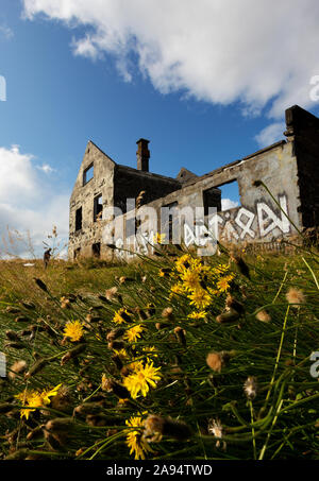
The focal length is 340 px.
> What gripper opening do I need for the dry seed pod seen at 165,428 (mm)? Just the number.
11
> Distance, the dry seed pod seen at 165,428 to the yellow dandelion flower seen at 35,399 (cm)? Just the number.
9.2
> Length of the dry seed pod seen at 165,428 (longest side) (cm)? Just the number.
2.2
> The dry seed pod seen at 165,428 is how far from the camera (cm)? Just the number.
16.4
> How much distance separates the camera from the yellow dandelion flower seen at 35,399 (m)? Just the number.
0.210
